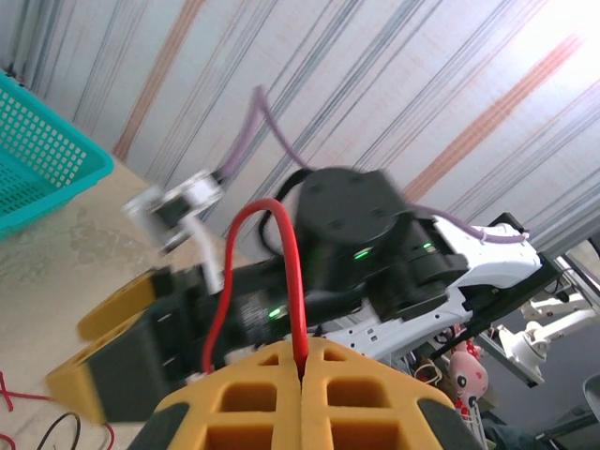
Input: Tell me how far into the scene the surface at 547,262 sits, measured from the camera.
Output: 40.3 cm
Input: Find how much deeper the surface at 590,218 is than the surface at 488,278 in this image.
Output: 26.2 cm
Input: Which is closer to the camera if you compare the surface at 204,315 and the surface at 239,29?
Output: the surface at 204,315
Input: From this vantage point, how far off is the surface at 399,51?
Output: 60.1 cm
Input: Quick check: how far is the surface at 547,262 from the surface at 560,138?
Output: 32.1 cm
Input: Measure how far the surface at 204,315 and the surface at 590,218 are from each other.
Output: 72.5 cm
Input: Depth of the surface at 560,138 from the viewer?
Output: 60.8 cm
Input: Distance of the surface at 399,51 relative to the surface at 488,278?
Output: 40.8 cm
